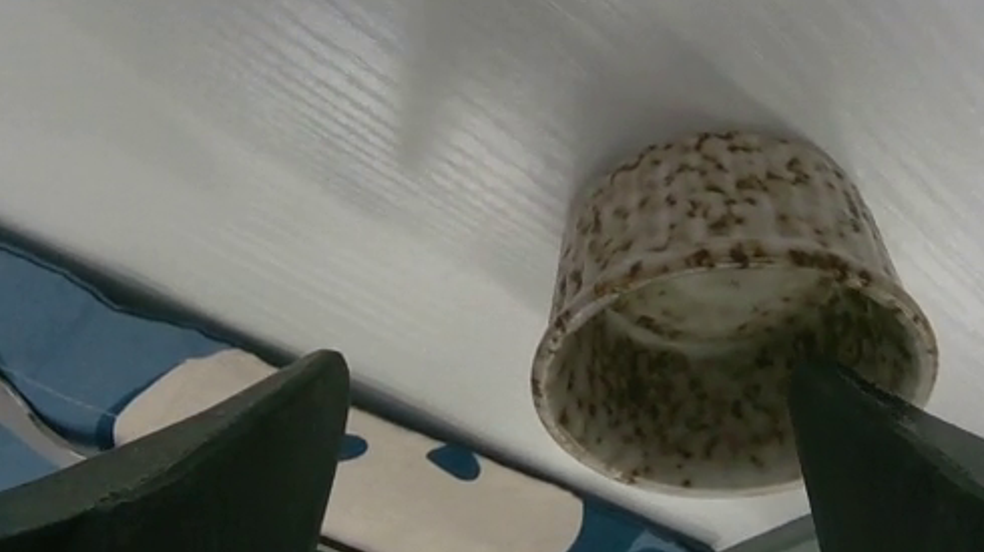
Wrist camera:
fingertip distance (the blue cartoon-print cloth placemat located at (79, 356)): 5 inches
